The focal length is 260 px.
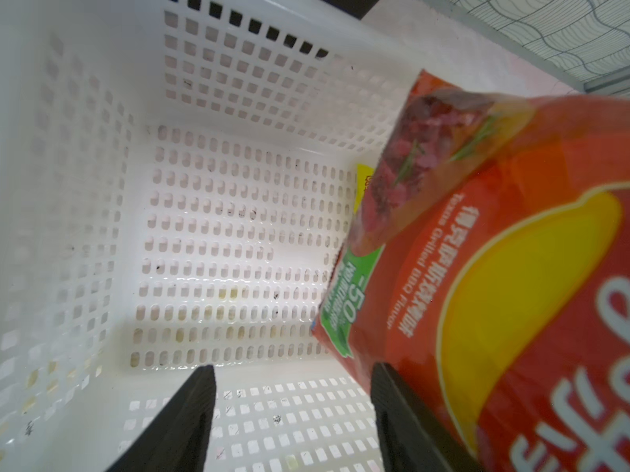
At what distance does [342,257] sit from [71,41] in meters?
0.151

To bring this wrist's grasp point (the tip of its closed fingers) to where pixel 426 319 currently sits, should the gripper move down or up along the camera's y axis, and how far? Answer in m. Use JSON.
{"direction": "up", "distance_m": 0.024}

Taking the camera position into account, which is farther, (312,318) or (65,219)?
(312,318)

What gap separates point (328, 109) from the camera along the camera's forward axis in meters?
0.196

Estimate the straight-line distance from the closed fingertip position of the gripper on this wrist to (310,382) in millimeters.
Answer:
160

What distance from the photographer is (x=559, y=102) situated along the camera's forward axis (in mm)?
78

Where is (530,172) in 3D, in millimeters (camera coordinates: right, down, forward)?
(57, -16, 75)

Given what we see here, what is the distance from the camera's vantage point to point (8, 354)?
92mm

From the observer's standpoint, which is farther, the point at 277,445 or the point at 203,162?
the point at 203,162

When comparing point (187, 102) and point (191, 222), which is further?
point (191, 222)

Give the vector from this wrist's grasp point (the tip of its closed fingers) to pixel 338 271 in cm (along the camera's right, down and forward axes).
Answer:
(1.8, -3.2, 3.5)

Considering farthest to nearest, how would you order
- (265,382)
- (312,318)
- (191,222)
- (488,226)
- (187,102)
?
(312,318) > (265,382) > (191,222) > (187,102) > (488,226)

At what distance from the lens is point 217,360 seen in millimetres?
214

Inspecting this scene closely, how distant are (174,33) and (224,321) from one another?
0.612 ft

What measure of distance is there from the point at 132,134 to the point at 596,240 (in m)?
0.233

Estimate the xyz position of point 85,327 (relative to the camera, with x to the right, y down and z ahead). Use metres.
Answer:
(-0.134, 0.050, 0.145)

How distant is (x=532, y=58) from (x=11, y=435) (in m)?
0.667

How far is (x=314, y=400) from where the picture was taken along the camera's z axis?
0.218 m

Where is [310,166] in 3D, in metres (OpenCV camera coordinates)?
(-0.006, -0.060, 0.245)

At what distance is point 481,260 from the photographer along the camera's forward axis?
0.079 metres

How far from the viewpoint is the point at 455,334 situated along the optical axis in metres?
0.081

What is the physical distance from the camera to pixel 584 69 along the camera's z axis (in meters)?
0.480

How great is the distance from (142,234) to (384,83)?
0.199 metres

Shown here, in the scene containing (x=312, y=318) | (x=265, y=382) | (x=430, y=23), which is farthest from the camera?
(x=430, y=23)

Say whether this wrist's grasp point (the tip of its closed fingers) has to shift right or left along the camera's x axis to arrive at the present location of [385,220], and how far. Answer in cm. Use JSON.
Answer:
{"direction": "right", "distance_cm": 3.6}

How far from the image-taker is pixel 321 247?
0.834 ft

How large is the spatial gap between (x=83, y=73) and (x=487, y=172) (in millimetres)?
176
